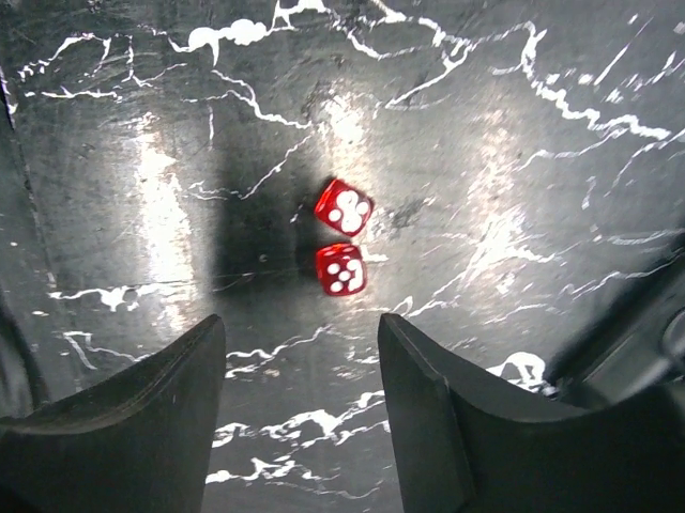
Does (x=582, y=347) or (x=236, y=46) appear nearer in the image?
(x=236, y=46)

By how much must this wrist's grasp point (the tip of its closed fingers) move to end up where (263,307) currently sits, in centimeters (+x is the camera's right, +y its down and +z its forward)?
(-2.1, 0.1, 5.1)

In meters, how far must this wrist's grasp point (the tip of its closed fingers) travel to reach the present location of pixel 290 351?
0.063

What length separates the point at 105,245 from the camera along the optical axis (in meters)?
0.181

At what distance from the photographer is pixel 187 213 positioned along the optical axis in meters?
0.183

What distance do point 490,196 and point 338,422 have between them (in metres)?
0.125

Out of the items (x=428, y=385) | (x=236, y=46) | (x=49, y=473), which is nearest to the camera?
(x=49, y=473)

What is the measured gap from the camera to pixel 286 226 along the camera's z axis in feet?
0.629

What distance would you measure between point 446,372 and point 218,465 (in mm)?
164

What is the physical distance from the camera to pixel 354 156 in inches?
7.47

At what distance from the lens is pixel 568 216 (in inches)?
8.39

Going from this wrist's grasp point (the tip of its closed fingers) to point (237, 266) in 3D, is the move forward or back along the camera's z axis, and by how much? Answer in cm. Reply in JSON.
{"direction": "forward", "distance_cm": 4.4}

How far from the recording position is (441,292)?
0.212 meters

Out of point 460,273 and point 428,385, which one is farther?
point 460,273

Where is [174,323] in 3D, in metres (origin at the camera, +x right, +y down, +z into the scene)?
(-0.072, 0.029, 0.193)

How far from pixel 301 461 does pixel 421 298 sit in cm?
9.8

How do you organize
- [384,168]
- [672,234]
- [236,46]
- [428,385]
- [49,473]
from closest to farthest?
[49,473], [428,385], [236,46], [384,168], [672,234]

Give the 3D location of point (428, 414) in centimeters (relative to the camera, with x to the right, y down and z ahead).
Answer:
(1.7, 3.1, 9.2)

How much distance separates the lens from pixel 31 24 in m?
0.157

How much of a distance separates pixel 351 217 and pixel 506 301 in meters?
0.088

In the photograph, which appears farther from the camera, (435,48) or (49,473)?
(435,48)

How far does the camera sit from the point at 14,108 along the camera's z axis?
6.40 inches

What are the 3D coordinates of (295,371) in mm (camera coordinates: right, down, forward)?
(-21, 52, 209)

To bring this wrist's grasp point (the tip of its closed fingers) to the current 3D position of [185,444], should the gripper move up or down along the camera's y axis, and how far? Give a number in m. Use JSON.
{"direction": "down", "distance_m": 0.021}

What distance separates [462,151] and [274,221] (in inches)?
3.29

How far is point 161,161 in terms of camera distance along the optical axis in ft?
0.579

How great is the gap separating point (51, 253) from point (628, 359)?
0.252 meters
